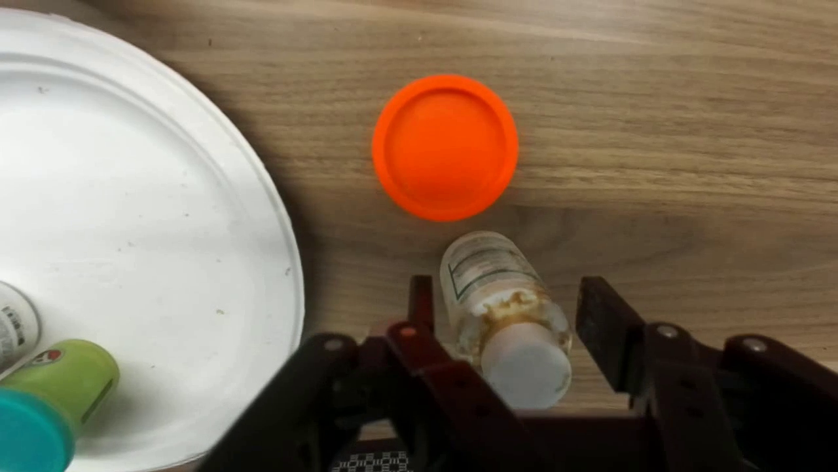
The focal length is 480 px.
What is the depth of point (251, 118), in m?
0.214
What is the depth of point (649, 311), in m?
0.251
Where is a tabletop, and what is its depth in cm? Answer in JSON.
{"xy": [655, 132], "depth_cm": 22.3}
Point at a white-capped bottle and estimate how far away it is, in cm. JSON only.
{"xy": [498, 308], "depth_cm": 16.1}
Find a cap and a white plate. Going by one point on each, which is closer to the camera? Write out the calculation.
Cap: at (528, 368), depth: about 14.6 cm
White plate: at (177, 217), depth: about 22.4 cm
Compare the depths: 14.6 < 22.4
Closer to the camera: cap
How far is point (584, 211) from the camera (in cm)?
23.3
